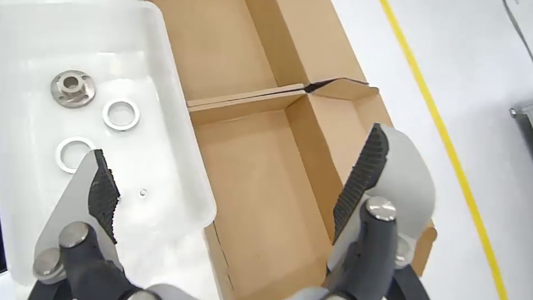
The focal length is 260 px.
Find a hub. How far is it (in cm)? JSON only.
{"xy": [72, 90], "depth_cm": 35.4}
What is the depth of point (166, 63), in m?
0.34
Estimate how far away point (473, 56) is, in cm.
225.0
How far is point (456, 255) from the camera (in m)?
1.50
